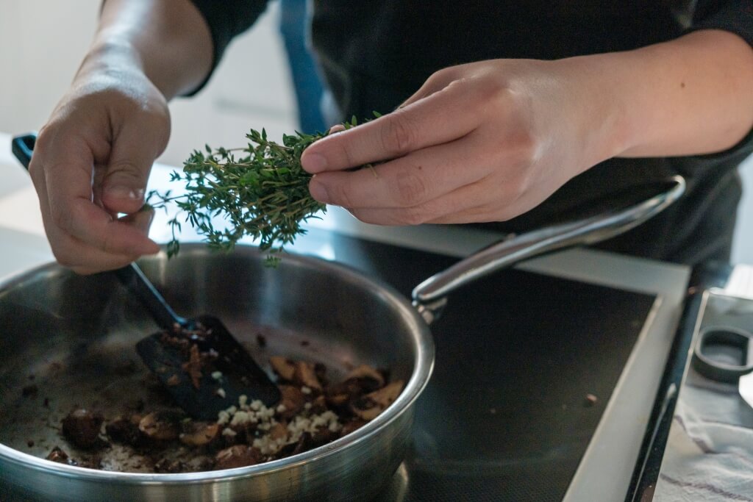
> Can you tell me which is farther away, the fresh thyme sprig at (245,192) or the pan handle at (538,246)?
The pan handle is the farther one.
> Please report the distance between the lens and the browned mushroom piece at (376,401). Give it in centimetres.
78.7 centimetres or so.
